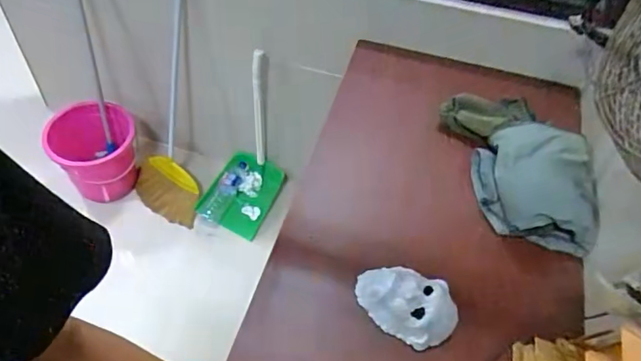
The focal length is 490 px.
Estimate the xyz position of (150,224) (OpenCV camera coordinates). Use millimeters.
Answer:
(-681, 175, 1873)

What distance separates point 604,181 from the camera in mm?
1082

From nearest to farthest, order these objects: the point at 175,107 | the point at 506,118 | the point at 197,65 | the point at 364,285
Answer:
the point at 364,285 → the point at 506,118 → the point at 197,65 → the point at 175,107

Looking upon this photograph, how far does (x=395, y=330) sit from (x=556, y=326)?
27.1cm

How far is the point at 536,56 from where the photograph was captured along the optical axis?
1.384 meters

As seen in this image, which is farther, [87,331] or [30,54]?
[30,54]

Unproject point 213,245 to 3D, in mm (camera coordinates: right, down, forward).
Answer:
(-422, 253, 1851)

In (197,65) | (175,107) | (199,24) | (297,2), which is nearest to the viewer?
(297,2)

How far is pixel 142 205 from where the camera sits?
1864mm

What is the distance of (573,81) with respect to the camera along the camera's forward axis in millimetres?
1399

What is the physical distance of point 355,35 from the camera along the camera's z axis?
54.24 inches

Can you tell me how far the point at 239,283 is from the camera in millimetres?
1870

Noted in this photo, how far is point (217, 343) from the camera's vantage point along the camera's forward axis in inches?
75.14

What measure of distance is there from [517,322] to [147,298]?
1.491 metres

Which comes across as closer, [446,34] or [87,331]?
[87,331]

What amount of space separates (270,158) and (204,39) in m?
0.544

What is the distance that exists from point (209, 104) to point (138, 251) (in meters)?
0.676

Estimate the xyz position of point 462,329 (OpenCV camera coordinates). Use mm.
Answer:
(251, 271, 912)

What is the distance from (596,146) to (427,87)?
500 mm

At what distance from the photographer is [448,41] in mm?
1376

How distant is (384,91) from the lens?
1.530 metres

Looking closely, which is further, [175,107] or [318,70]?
[175,107]

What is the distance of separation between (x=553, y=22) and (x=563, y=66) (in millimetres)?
142
